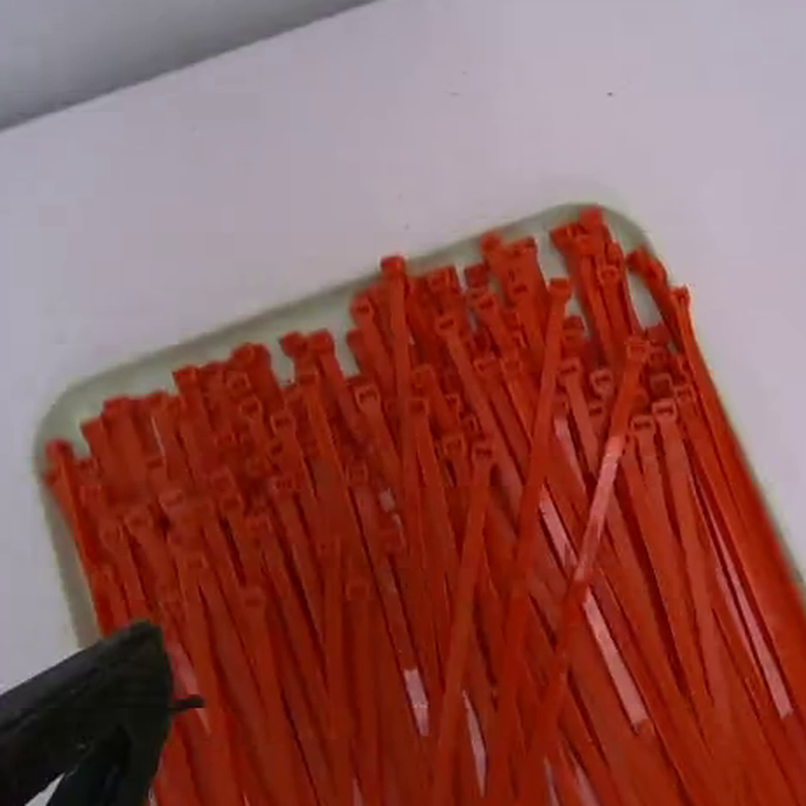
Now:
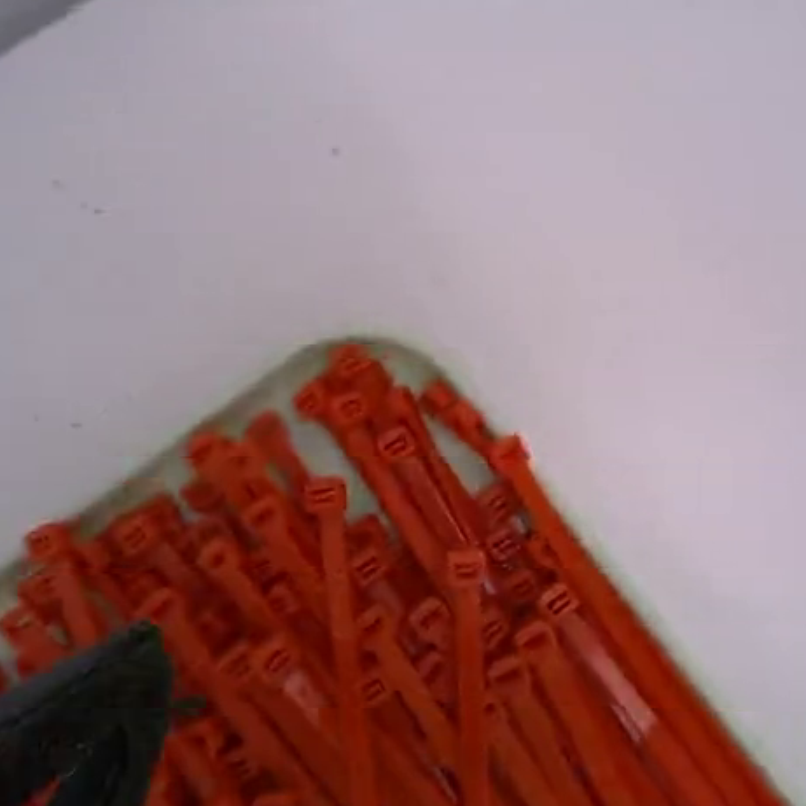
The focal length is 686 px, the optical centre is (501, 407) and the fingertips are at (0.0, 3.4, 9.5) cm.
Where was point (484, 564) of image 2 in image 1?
[646, 352]
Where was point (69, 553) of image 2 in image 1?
[401, 274]
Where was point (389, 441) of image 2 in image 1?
[603, 271]
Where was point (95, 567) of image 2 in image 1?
[413, 291]
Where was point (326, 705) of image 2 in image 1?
[528, 406]
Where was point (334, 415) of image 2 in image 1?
[576, 245]
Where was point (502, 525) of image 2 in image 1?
[658, 345]
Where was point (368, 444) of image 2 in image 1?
[590, 270]
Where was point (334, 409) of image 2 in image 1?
[576, 242]
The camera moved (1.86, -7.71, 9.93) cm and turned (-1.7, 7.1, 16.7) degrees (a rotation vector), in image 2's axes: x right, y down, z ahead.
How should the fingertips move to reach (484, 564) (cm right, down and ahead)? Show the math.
Match in image 1: (646, 352)
Lens distortion: small
Corrected for the turn = (646, 352) rotated by (1.7, -7.1, -16.7) degrees = (536, 306)
Parallax in y = 306 − 564 = -258 px
Pixels from centre = 306 − 407 = -101 px
Depth = (focal length × move down − pixels from centre × move ahead) ÷ parallax = (686 × (-7.71) − (-101) × 9.93) ÷ (-258) = (-5289.06 − (-1002.93)) ÷ (-258) = -4286.13 ÷ (-258) = 16.6 cm
Right of the camera = (x − centre x) × depth ÷ focal length = (484 − 501) × 16.6 ÷ 686 = -0.4 cm
Down from the camera = (y − centre y) × depth ÷ focal length = (564 − 407) × 16.6 ÷ 686 = 3.8 cm
From the fingertips = (right, down, depth) − fingertips = (-0.4, 3.8, 16.6) − (0.0, 3.4, 9.5) = (-0.4, 0.4, 7.1) cm
Between the fingers? no
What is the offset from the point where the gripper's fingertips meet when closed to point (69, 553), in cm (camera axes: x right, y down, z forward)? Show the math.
Match in image 1: (401, 274)
Lens distortion: small
Corrected for the turn = (401, 274) rotated by (1.7, -7.1, -16.7) degrees = (274, 297)
Parallax in y = 297 − 553 = -256 px
Pixels from centre = 297 − 407 = -110 px
Depth = (focal length × move down − pixels from centre × move ahead) ÷ parallax = (686 × (-7.71) − (-110) × 9.93) ÷ (-256) = (-5289.06 − (-1092.3)) ÷ (-256) = -4196.76 ÷ (-256) = 16.4 cm
Right of the camera ≈ -10.5 cm
Down from the camera ≈ 3.5 cm
From the fingertips = (right, down, depth) − fingertips = (-10.5, 3.5, 16.4) − (0.0, 3.4, 9.5) = (-10.5, 0.1, 6.9) cm
Between the fingers? no
